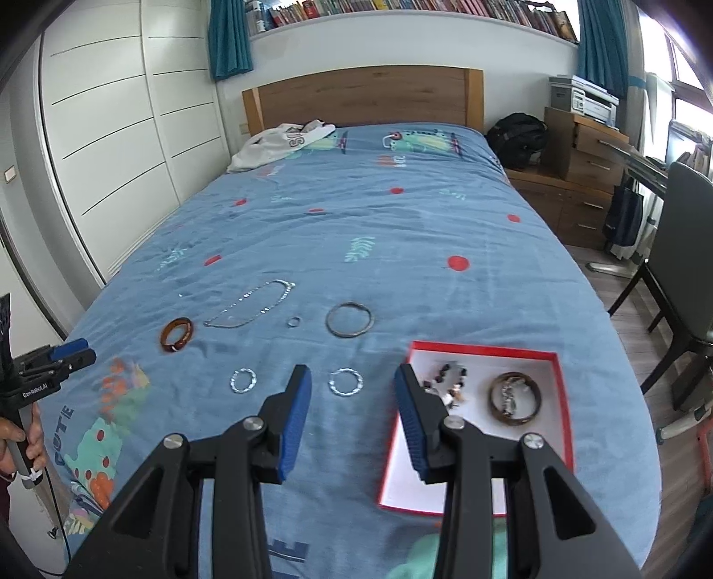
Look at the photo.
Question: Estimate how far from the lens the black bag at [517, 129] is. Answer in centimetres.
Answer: It's about 111.2 cm away.

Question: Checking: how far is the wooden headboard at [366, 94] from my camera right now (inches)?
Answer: Estimated at 52.1 in.

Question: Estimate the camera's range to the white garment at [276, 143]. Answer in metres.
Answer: Approximately 1.255 m.

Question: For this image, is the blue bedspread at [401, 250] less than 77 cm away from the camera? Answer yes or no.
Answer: Yes.

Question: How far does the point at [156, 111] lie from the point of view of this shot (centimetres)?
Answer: The camera is 95.7 cm from the point at [156, 111].

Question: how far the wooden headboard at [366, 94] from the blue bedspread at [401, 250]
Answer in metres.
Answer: Around 1.389 m, point to point.

